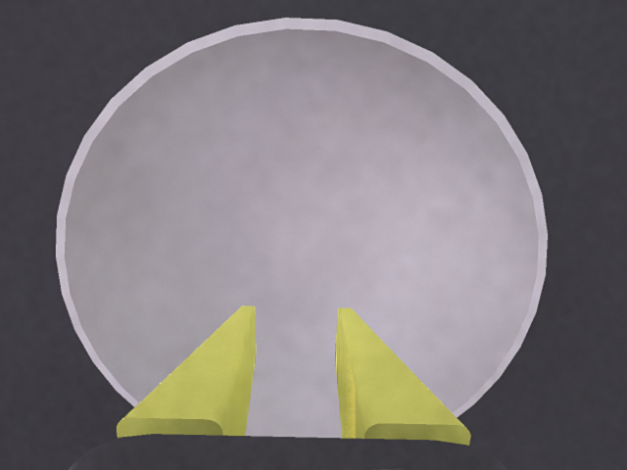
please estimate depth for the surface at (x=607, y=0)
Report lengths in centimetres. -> 19.5 cm.
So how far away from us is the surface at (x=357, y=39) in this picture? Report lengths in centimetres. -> 14.0 cm.
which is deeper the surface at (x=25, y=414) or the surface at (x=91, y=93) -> The surface at (x=25, y=414).
